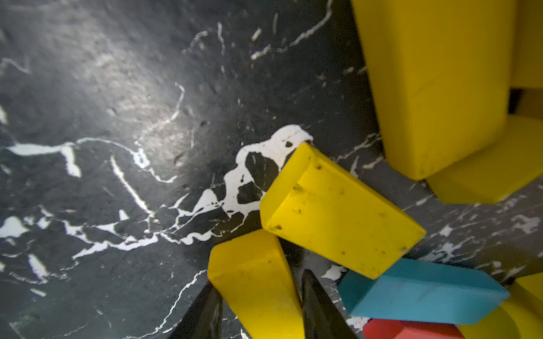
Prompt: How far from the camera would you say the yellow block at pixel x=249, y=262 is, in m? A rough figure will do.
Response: Approximately 0.07 m.

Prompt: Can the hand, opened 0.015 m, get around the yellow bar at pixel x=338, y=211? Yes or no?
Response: No

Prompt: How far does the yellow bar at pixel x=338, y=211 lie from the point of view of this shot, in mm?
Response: That's 64 mm.

